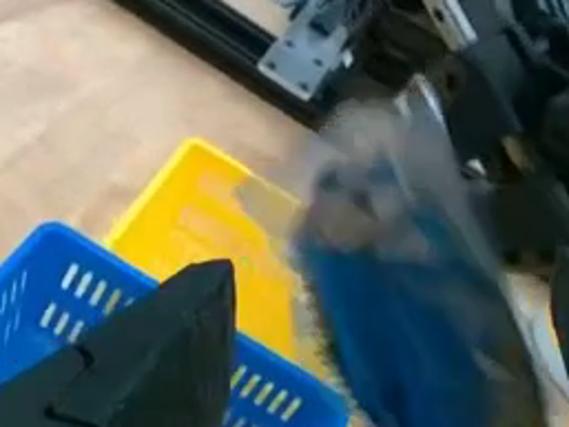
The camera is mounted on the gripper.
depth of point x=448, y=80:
204 mm
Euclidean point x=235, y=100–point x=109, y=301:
269 mm
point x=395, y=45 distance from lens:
552 mm
